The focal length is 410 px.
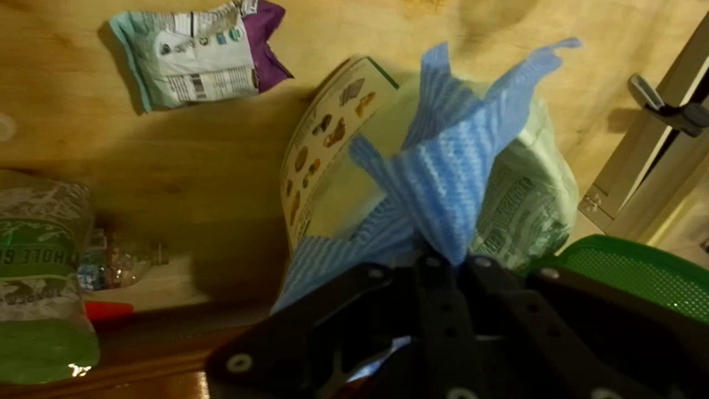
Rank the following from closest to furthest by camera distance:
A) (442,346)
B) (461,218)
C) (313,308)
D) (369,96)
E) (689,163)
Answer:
(442,346), (313,308), (461,218), (369,96), (689,163)

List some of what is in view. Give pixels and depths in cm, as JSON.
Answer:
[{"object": "dark clamp", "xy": [672, 113], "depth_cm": 62.3}]

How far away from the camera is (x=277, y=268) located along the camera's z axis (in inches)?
23.80

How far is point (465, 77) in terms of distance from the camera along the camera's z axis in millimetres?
517

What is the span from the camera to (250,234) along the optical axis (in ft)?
1.787

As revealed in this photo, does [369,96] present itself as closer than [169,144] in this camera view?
Yes

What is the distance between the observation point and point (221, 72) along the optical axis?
1.187 feet

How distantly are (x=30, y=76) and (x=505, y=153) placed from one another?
0.421m

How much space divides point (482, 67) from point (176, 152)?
38.2 cm

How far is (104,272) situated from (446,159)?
1.477ft

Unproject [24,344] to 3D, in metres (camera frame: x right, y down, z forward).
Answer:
(-0.239, 0.103, 0.292)

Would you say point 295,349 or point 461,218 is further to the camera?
point 461,218

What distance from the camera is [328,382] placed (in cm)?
10.2

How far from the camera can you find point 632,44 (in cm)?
57.6

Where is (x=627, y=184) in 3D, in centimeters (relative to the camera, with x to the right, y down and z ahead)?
(70.0, -4.6, 105.2)

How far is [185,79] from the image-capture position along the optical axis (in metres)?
0.358

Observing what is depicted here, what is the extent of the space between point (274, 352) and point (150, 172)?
0.425 m

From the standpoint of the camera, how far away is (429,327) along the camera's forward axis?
90mm
